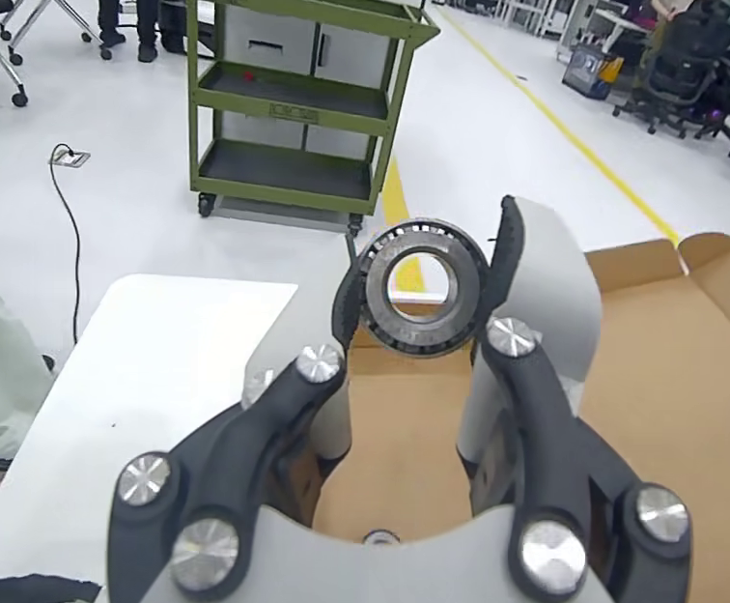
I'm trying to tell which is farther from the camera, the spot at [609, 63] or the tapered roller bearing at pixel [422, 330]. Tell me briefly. The more distant is the spot at [609, 63].
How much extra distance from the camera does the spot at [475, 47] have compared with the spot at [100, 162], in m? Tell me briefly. The gap is 2.19 metres.
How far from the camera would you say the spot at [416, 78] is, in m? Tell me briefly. 2.98 metres from the camera.
